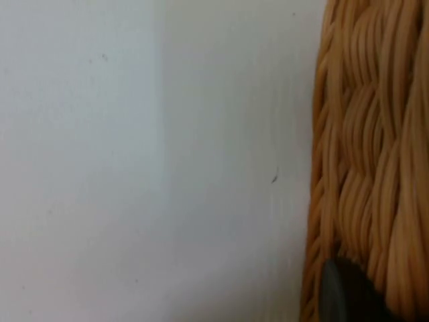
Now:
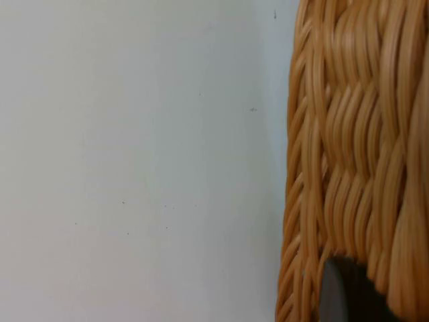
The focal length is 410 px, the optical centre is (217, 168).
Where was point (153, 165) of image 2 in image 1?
out of view
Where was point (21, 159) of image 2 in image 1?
out of view
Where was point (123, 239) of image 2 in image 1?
out of view
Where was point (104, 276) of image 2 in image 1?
out of view
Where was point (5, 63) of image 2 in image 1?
out of view
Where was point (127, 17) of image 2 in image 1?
out of view
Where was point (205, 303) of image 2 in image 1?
out of view
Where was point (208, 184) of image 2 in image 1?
out of view
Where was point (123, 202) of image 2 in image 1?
out of view
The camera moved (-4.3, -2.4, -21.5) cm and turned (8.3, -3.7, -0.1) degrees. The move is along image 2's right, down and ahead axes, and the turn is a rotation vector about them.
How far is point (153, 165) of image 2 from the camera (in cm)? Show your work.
Same point in image 1: out of view, so can't triangulate
Depth by eye ≈ 27.9 cm
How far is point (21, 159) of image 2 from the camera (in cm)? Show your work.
Same point in image 1: out of view, so can't triangulate
Depth by eye ≈ 23.8 cm
